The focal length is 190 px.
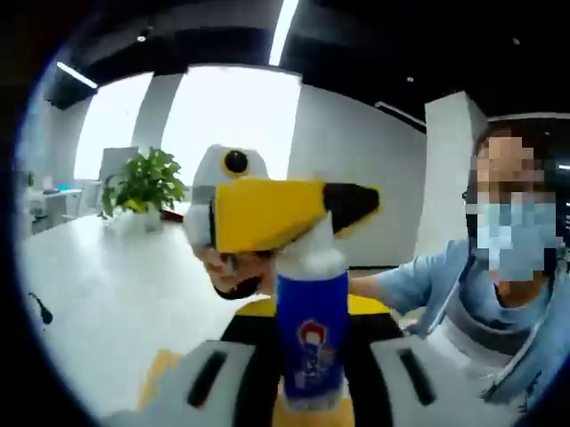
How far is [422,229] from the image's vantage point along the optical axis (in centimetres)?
217.3

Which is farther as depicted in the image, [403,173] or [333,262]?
[403,173]

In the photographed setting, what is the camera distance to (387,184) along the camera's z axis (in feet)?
8.483

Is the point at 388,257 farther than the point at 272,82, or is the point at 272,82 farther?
the point at 388,257

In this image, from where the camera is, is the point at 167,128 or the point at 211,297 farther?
the point at 167,128

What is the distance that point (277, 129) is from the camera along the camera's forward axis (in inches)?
87.61

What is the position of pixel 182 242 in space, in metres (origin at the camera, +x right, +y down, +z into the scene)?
(-0.451, 0.084, 0.585)

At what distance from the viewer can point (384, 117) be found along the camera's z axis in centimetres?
240.8

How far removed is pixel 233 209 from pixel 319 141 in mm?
2479

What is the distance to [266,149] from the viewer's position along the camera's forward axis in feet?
7.375

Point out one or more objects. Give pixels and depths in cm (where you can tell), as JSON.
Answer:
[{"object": "white tabletop", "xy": [107, 294]}, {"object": "blue toothpaste tube", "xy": [310, 342], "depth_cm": 6.6}, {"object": "white cap", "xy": [310, 258], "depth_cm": 6.4}]

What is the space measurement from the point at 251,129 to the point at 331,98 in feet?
3.939

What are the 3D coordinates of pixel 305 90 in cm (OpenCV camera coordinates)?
(1.0, -178.4, 214.7)

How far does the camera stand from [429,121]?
77.22 inches

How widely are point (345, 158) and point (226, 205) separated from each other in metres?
2.555

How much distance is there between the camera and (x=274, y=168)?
7.595 ft

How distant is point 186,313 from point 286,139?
2.355 meters

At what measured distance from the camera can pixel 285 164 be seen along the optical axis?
2.333 meters
